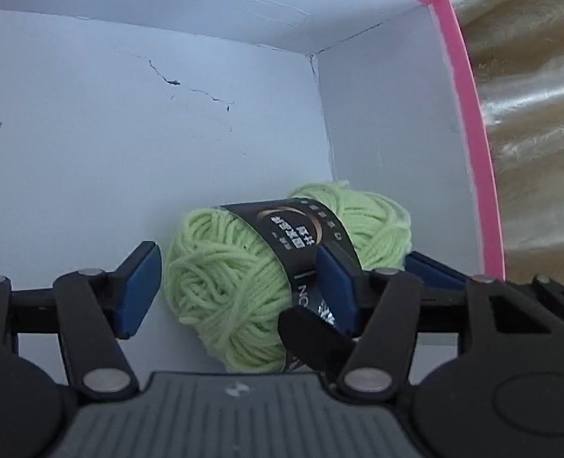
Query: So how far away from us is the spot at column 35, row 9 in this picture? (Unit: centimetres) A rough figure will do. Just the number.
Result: 16
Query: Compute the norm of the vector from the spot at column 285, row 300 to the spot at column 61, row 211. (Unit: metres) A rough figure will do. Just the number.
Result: 0.10
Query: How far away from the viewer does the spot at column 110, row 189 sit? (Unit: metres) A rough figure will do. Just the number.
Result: 0.19
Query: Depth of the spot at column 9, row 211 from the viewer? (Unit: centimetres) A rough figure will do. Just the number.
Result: 16
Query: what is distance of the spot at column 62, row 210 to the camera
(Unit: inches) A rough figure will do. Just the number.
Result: 7
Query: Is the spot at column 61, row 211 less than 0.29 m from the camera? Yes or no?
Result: yes
